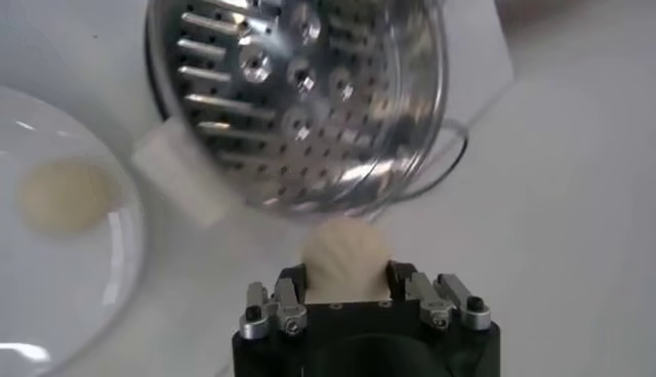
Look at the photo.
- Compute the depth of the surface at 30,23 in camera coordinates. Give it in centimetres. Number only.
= 35.2
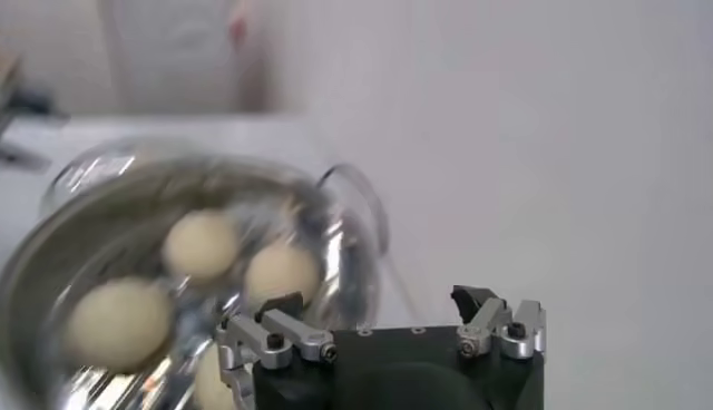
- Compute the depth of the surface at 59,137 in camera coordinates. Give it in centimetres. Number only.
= 66.9
